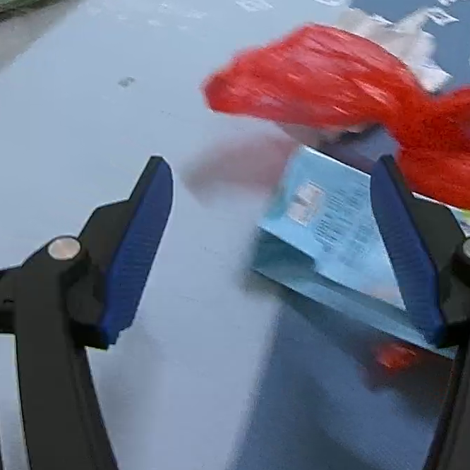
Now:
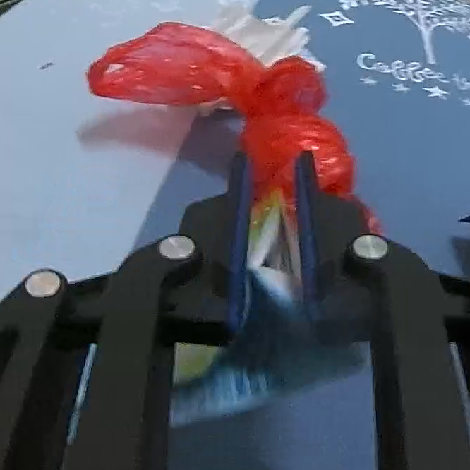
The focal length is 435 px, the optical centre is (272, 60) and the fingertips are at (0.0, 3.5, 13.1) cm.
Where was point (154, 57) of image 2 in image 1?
[294, 69]
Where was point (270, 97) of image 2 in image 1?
[449, 124]
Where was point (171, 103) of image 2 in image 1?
[309, 122]
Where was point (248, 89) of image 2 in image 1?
[412, 110]
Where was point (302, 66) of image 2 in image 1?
out of view
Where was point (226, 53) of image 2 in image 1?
[383, 66]
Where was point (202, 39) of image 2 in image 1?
[356, 48]
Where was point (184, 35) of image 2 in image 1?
[335, 43]
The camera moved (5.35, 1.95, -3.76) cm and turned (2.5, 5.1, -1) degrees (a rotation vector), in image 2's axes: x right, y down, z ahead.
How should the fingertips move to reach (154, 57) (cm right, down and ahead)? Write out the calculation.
Match in image 1: (294, 69)
Lens distortion: small
With the camera's turn undone = (294, 69) rotated by (-2.5, -5.1, 1) degrees = (255, 88)
Disparity in x = 255 − 154 = 101 px
Pixels from centre = 255 − 272 = -17 px
Depth = (focal length × move right − pixels from centre × move ahead) ÷ disparity = (435 × 5.35 − (-17) × (-3.76)) ÷ 101 = (2327.25 − 63.92) ÷ 101 = 2263.33 ÷ 101 = 22.4 cm
Right of the camera ≈ -6.3 cm
Down from the camera ≈ -0.2 cm
From the fingertips = (right, down, depth) − fingertips = (-6.3, -0.2, 22.4) − (0.0, 3.5, 13.1) = (-6.3, -3.7, 9.3) cm
Between the fingers? no
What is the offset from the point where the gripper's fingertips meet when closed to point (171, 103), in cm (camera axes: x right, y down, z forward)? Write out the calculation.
Match in image 1: (309, 122)
Lens distortion: small
With the camera's turn undone = (309, 122) rotated by (-2.5, -5.1, 1) degrees = (269, 142)
Disparity in x = 269 − 171 = 98 px
Pixels from centre = 269 − 272 = -3 px
Depth = (focal length × move right − pixels from centre × move ahead) ÷ disparity = (435 × 5.35 − (-3) × (-3.76)) ÷ 98 = (2327.25 − 11.28) ÷ 98 = 2315.97 ÷ 98 = 23.6 cm
Right of the camera ≈ -5.7 cm
Down from the camera ≈ 2.4 cm
From the fingertips = (right, down, depth) − fingertips = (-5.7, 2.4, 23.6) − (0.0, 3.5, 13.1) = (-5.7, -1.1, 10.5) cm
Between the fingers? no
